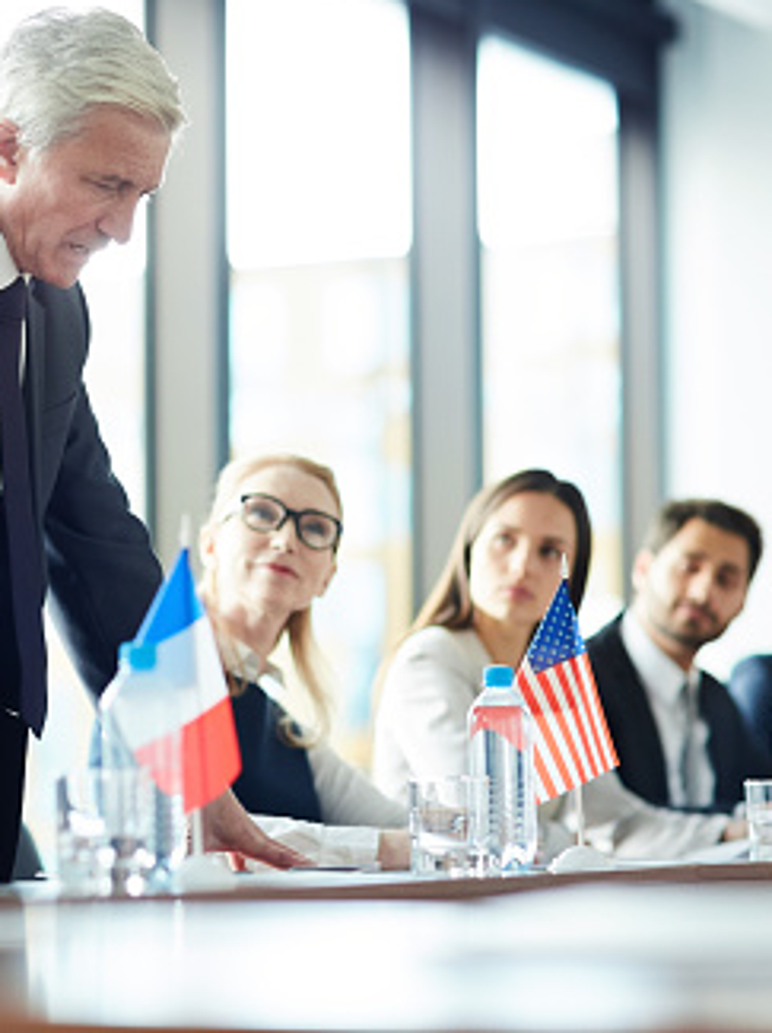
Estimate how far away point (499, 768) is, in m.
3.100
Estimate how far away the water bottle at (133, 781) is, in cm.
240.8
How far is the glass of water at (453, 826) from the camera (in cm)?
278.1
